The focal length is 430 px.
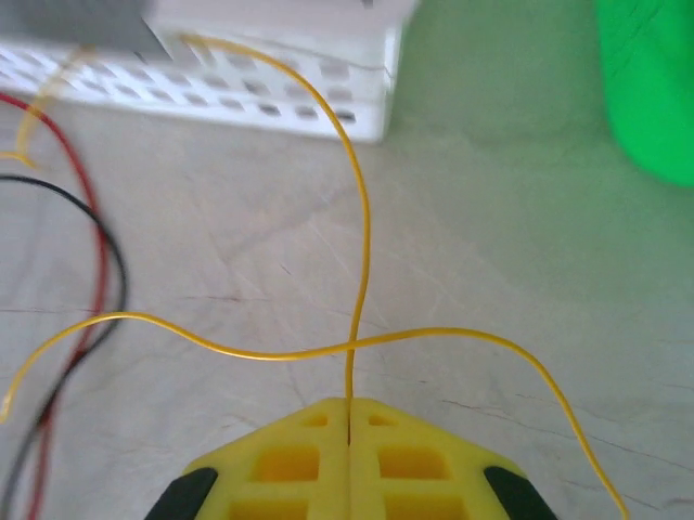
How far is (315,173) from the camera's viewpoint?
0.179 m

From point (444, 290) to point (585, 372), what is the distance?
59mm

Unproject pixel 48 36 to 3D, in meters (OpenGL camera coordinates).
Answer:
(-0.080, 0.061, -0.115)

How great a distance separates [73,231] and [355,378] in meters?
0.136

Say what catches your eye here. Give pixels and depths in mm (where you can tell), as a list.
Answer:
- white basket [369, 95]: 136 mm
- yellow cable [367, 228]

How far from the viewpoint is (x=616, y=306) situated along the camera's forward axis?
159 millimetres

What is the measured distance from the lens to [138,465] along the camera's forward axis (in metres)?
0.163

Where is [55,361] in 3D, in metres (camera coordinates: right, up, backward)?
(-0.118, -0.041, -0.173)

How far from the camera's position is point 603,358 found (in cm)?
15.6

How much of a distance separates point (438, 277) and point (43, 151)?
18.4cm

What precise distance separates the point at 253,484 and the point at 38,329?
163mm

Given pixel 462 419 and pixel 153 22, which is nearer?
pixel 153 22

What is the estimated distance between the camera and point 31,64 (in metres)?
0.156

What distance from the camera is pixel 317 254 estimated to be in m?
0.172

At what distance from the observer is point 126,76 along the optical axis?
15.1 centimetres

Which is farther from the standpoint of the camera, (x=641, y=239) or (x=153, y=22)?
(x=641, y=239)

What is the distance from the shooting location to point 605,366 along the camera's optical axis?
15.6cm

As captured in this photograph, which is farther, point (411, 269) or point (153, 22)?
point (411, 269)
